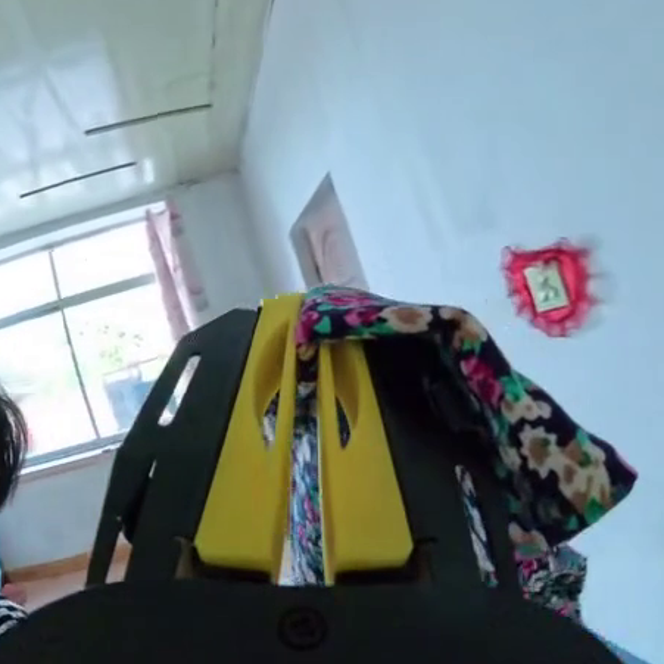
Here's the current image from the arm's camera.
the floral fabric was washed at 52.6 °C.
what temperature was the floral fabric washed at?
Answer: 52.6 °C
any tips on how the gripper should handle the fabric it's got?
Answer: keep a gentle but firm pinch on it and move slowly so it doesn't slip or snag.
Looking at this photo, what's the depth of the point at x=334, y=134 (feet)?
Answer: 4.6 ft
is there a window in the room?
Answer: yes, there's a bright window on the left.
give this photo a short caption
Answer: gripper holding floral fabric in a bright room
